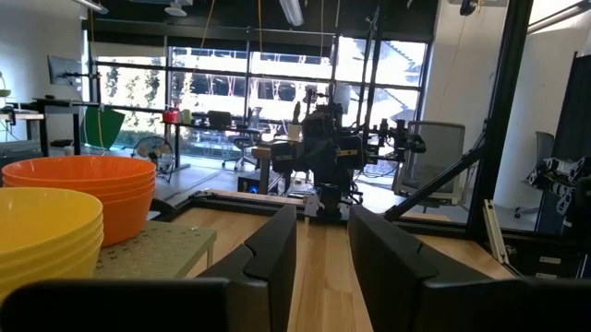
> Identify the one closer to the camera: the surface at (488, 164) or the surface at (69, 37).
surface at (488, 164)
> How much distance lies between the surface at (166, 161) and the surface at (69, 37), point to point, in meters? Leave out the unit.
2.204
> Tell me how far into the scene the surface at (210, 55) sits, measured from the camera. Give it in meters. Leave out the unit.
4.490
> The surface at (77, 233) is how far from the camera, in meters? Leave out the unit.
0.150
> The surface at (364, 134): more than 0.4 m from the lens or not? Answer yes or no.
yes
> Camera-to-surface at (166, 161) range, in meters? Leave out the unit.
4.531
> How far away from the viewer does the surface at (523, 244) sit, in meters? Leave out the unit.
0.735
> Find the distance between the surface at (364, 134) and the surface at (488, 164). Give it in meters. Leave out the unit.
0.334
